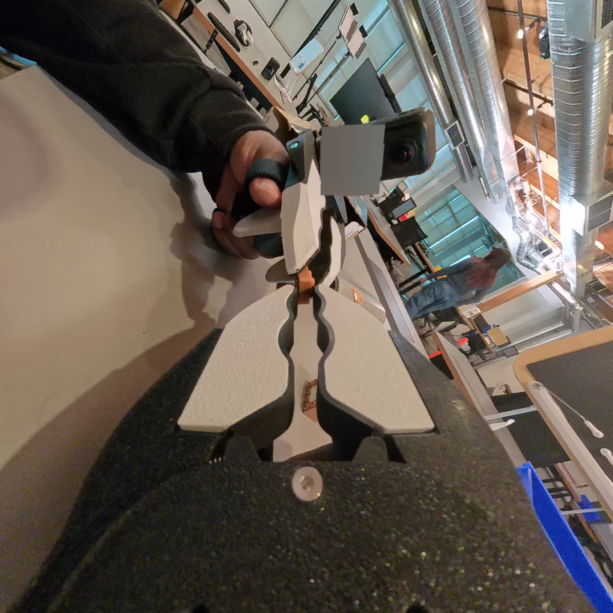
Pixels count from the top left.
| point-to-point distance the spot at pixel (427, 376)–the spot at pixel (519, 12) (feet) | 16 |
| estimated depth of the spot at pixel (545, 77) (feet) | 11 |
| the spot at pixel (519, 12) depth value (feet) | 10 |
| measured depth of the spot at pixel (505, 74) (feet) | 14 |
